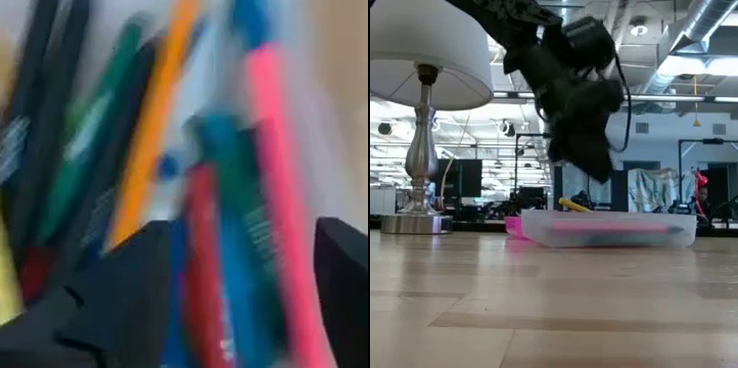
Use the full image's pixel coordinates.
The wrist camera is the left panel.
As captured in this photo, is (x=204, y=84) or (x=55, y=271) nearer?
(x=55, y=271)

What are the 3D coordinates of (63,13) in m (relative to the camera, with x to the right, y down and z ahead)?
(-0.041, -0.058, 0.179)

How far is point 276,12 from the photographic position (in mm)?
208

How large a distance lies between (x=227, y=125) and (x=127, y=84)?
0.04 metres

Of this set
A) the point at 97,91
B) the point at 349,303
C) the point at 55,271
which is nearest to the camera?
the point at 349,303

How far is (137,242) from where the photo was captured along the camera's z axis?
9.3cm

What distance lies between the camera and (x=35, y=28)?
6.86 inches

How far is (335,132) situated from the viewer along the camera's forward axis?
20.5 cm

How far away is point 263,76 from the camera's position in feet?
0.58

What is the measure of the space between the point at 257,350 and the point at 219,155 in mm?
66

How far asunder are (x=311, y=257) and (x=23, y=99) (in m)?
0.10

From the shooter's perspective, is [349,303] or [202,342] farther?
[202,342]

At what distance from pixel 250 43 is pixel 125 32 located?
4.4 cm

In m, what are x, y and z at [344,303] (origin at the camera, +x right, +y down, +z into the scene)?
(0.027, 0.020, 0.089)

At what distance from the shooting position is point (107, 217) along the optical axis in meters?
0.17

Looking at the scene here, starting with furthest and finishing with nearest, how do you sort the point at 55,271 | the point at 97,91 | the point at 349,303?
the point at 97,91 → the point at 55,271 → the point at 349,303

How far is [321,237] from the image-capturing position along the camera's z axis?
101 millimetres

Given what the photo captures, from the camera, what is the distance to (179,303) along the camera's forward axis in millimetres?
168

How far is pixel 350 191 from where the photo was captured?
0.20 m

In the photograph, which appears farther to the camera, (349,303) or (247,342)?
(247,342)

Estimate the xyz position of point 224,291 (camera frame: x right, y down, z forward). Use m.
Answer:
(0.013, 0.035, 0.174)

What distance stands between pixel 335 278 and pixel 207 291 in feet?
0.28

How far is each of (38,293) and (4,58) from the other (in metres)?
0.08
